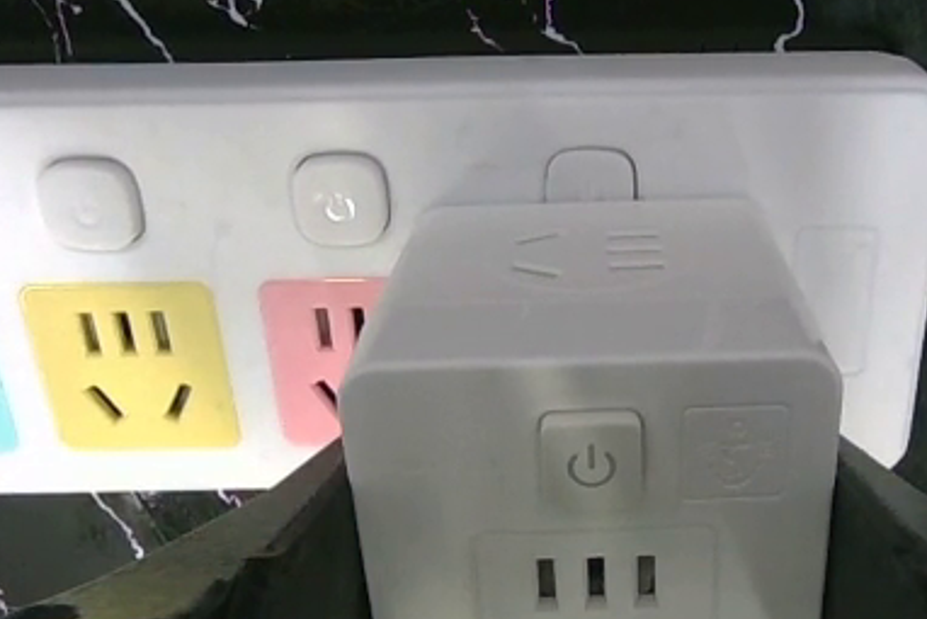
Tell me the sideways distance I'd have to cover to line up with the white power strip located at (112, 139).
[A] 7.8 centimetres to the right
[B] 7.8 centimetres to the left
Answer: B
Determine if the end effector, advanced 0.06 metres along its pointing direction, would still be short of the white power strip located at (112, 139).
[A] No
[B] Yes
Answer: A
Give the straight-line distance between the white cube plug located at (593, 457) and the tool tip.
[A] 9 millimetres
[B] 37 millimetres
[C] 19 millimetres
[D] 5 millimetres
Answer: B
